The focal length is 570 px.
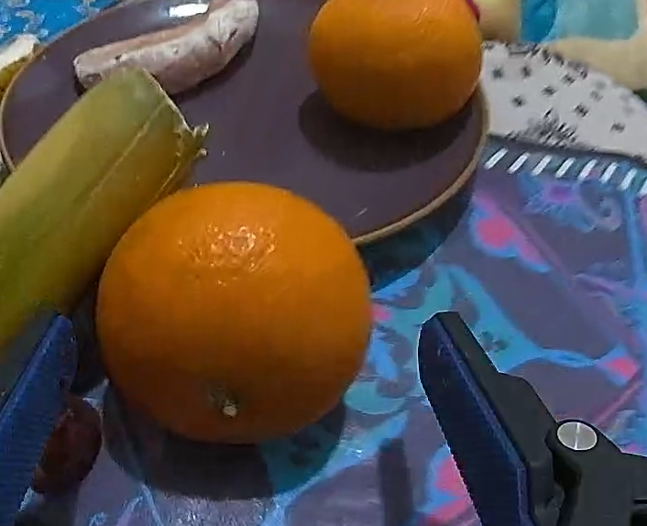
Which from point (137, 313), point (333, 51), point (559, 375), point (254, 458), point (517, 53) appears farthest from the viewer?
point (517, 53)

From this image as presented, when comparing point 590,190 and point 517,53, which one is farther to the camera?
point 517,53

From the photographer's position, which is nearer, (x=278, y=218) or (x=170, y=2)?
(x=278, y=218)

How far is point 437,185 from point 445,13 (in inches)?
2.37

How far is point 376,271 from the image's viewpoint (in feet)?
0.583

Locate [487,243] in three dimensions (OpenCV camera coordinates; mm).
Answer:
(56, -6, 189)

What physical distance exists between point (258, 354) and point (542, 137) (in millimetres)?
179

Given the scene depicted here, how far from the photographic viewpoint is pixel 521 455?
7.3cm

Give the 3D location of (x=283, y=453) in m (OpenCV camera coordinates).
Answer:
(-0.009, 0.049, 0.139)

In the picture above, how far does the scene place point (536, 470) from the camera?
70 mm

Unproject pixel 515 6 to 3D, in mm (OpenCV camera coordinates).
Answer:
(171, -210, 431)

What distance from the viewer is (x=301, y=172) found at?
0.652 ft

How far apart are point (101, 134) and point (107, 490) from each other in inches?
3.39

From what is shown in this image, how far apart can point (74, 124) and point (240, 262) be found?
5.3 centimetres

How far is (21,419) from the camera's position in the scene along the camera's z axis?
3.10 inches

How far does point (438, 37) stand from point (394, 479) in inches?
5.39

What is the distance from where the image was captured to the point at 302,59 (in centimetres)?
24.8

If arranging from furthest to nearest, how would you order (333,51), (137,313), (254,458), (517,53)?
(517,53)
(333,51)
(254,458)
(137,313)

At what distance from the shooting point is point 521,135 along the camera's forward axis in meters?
0.232

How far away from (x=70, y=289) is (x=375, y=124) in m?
0.125

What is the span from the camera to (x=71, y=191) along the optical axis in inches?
4.50

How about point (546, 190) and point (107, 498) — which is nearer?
point (107, 498)

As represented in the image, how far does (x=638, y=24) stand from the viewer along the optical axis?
418 millimetres
